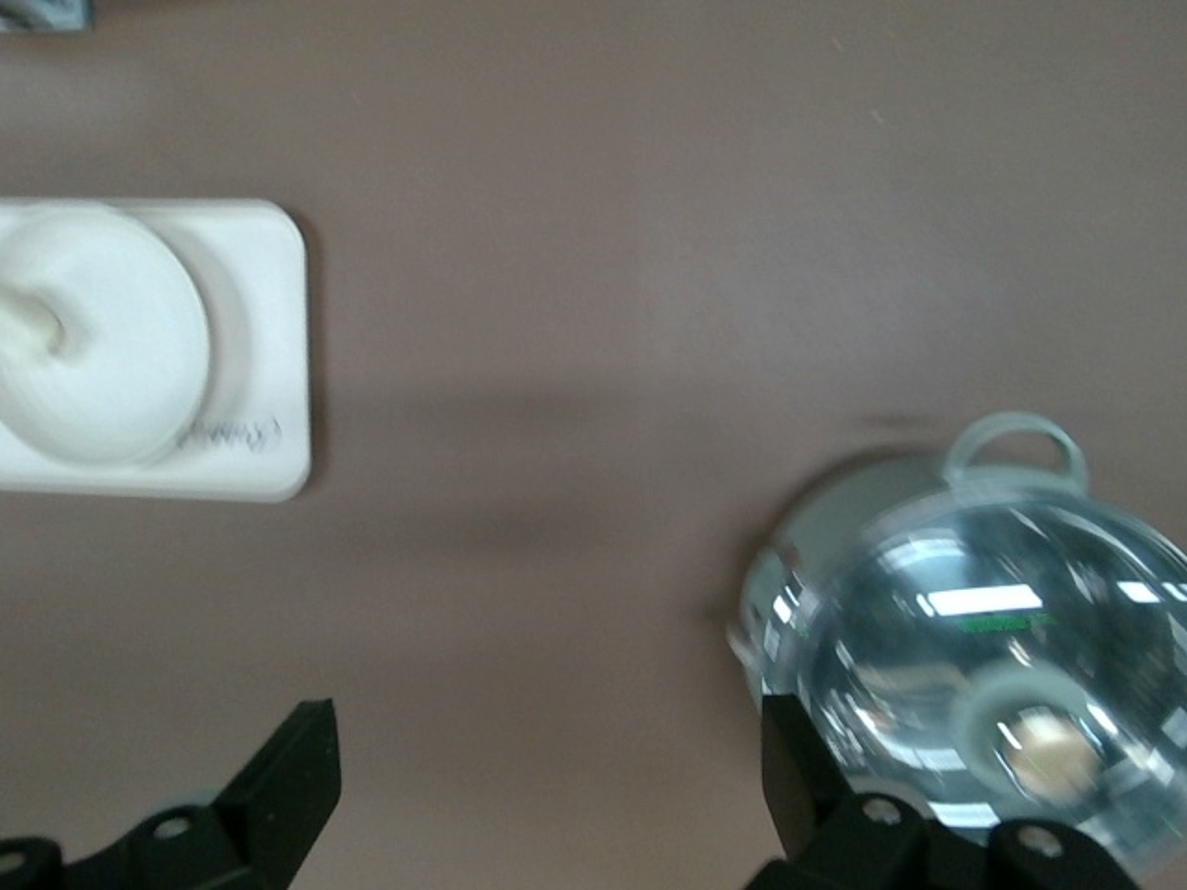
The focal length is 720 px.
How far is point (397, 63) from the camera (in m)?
0.513
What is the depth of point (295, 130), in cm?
52.7
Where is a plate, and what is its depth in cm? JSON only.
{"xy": [112, 353], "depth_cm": 56.0}
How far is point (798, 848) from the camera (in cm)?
11.5
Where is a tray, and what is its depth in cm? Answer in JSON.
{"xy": [260, 334], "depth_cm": 54.6}
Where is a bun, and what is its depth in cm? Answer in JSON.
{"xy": [1050, 757], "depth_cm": 34.1}
